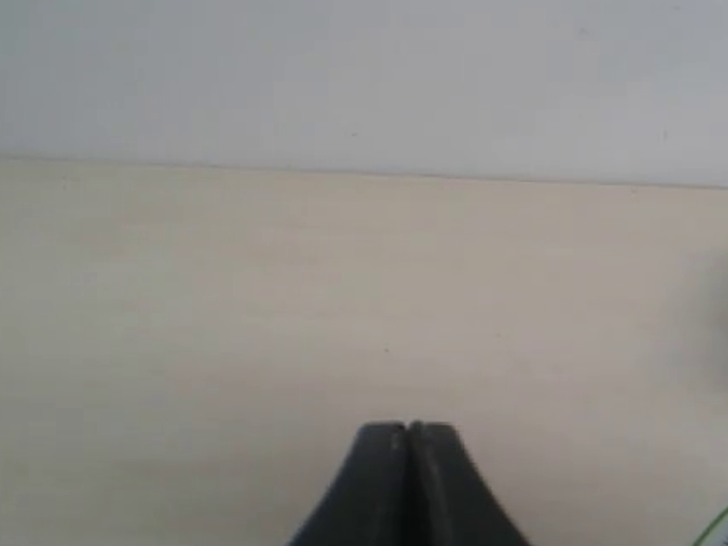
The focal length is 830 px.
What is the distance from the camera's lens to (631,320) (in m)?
0.515

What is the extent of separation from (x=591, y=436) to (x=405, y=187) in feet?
1.018

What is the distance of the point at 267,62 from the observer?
0.649 m

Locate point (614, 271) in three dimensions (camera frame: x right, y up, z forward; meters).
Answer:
(0.173, 0.001, 0.568)

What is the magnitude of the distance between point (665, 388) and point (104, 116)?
1.565 feet

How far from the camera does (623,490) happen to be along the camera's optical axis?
1.279 feet

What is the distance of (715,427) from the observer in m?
0.429

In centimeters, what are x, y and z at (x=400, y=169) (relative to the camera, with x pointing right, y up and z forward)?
(3.1, 8.7, 69.6)

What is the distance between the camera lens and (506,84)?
0.649m

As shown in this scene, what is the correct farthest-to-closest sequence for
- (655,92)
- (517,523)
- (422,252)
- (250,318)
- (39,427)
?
(655,92), (422,252), (250,318), (39,427), (517,523)

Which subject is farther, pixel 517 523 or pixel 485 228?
pixel 485 228

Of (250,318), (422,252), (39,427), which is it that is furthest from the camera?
(422,252)

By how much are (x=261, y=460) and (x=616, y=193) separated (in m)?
0.403

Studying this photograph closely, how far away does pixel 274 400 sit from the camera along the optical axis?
0.446 meters

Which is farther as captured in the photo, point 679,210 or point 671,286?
point 679,210

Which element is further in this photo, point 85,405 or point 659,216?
point 659,216

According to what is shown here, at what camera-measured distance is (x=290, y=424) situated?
0.429 metres

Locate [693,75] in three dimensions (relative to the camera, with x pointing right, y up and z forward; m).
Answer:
(0.254, 0.152, 0.636)

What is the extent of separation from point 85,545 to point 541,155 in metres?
0.464

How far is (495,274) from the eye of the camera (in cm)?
56.1

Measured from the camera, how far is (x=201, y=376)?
1.520 ft

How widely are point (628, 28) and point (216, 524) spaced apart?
46.3 centimetres
